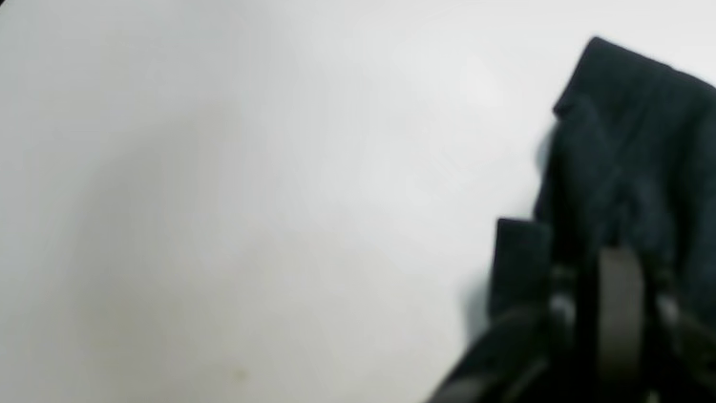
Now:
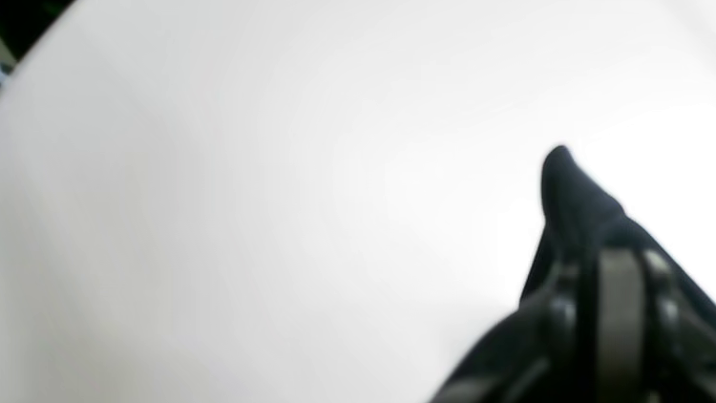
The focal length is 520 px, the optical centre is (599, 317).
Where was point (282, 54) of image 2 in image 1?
out of view
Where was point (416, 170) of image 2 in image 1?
out of view
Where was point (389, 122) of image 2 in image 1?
out of view
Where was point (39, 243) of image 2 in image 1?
out of view
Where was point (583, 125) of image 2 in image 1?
out of view
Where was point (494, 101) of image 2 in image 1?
out of view
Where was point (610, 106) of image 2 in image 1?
out of view
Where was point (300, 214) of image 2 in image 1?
out of view
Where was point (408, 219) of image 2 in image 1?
out of view
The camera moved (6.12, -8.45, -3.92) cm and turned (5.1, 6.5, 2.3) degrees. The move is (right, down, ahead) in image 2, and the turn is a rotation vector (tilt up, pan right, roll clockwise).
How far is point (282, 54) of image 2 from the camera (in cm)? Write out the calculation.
Same point in image 1: out of view, so can't triangulate
Depth: about 22.4 cm
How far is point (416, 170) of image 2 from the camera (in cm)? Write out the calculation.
Same point in image 1: out of view, so can't triangulate
Depth: about 21.1 cm
